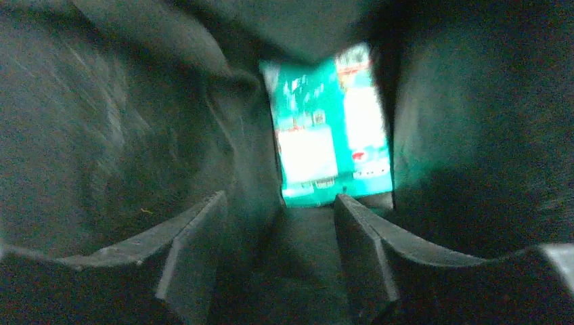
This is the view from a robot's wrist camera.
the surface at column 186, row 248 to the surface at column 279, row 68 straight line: 0.27 metres
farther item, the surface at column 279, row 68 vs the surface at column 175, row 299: the surface at column 279, row 68
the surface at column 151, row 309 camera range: 0.07 metres
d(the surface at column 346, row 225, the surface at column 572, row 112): 0.13 metres
